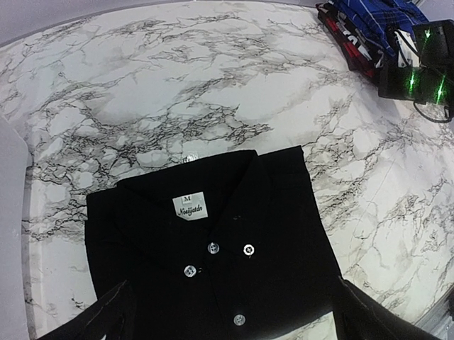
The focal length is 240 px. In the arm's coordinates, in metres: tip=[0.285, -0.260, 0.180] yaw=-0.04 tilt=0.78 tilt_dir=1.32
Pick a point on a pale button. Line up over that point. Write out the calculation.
Pale button: at (189, 270)
Going straight down, the gripper lands at: (205, 272)
Gap right in the picture ≈ -0.015 m
Gap up in the picture ≈ 0.002 m
Picture right, in the arm's axes = (cos(yaw), sin(yaw)) = (cos(-0.04), sin(-0.04)) = (0.999, -0.040)
Picture up, in the arm's axes = (-sin(yaw), cos(yaw)) = (0.040, 0.999)
Move = gap right × picture right + gap up × picture up = -0.015 × (0.999, -0.040) + 0.002 × (0.040, 0.999) = (-0.015, 0.003) m
Target = tip + move = (0.285, -0.260) + (-0.015, 0.003) = (0.270, -0.257) m
Length of the move = √((-0.015)² + 0.003²) = 0.015 m
Lined up already (within 0.02 m)? 0.015 < 0.02, so yes
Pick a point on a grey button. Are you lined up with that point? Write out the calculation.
Grey button: at (213, 247)
Going straight down, the gripper lands at: (205, 272)
Gap right in the picture ≈ 0.009 m
Gap up in the picture ≈ 0.025 m
Picture right, in the arm's axes = (cos(yaw), sin(yaw)) = (cos(-0.04), sin(-0.04)) = (0.999, -0.040)
Picture up, in the arm's axes = (-sin(yaw), cos(yaw)) = (0.040, 0.999)
Move = gap right × picture right + gap up × picture up = 0.009 × (0.999, -0.040) + 0.025 × (0.040, 0.999) = (0.010, 0.025) m
Target = tip + move = (0.285, -0.260) + (0.010, 0.025) = (0.295, -0.235) m
Length of the move = √(0.010² + 0.025²) = 0.027 m
Lined up (within 0.02 m)? 0.027 ≥ 0.02, so no
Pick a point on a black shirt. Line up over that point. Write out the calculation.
Black shirt: at (248, 270)
Going straight down, the gripper lands at: (205, 272)
Gap right in the picture ≈ 0.044 m
Gap up in the picture ≈ 0.001 m
Picture right, in the arm's axes = (cos(yaw), sin(yaw)) = (cos(-0.04), sin(-0.04)) = (0.999, -0.040)
Picture up, in the arm's axes = (-sin(yaw), cos(yaw)) = (0.040, 0.999)
Move = gap right × picture right + gap up × picture up = 0.044 × (0.999, -0.040) + 0.001 × (0.040, 0.999) = (0.044, -0.001) m
Target = tip + move = (0.285, -0.260) + (0.044, -0.001) = (0.329, -0.261) m
Length of the move = √(0.044² + (-0.001)²) = 0.044 m
Lined up already (within 0.02 m)? 0.044 ≥ 0.02, so no
